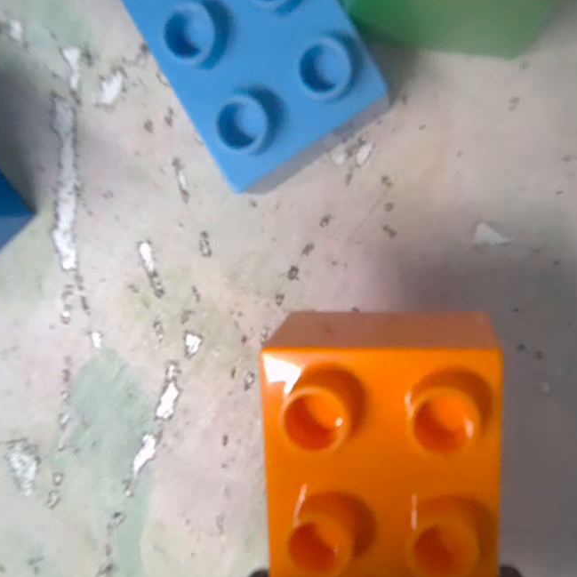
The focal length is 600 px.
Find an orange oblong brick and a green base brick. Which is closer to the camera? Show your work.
Orange oblong brick: pixel (382, 408), depth ≈ 7.7 cm
Green base brick: pixel (418, 12), depth ≈ 9.7 cm
Compare the depths: 7.7 < 9.7
Closer to the camera: orange oblong brick
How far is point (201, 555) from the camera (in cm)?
12.9
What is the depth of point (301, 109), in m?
0.102
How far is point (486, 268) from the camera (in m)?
0.122
